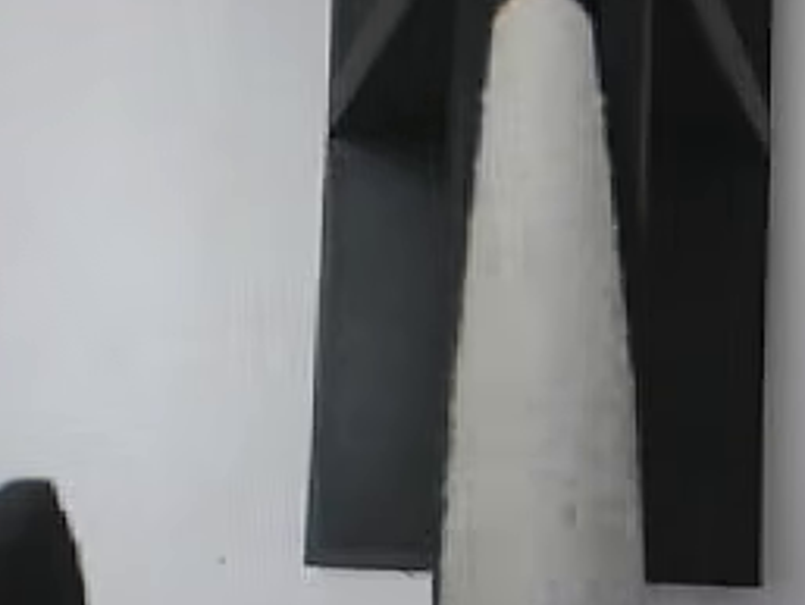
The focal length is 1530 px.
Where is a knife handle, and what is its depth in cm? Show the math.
Position in the image: (534, 581)
Endpoints: (443, 531), (640, 531)
Span in the image = 640 - 443 = 197 px
True span ≈ 1.7 cm
Distance from the camera = focal length * true span / span in the image = 1530 * 1.7 / 197 = 13.2 cm
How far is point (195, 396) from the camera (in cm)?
26.8
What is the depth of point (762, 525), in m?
0.267
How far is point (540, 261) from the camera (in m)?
0.134
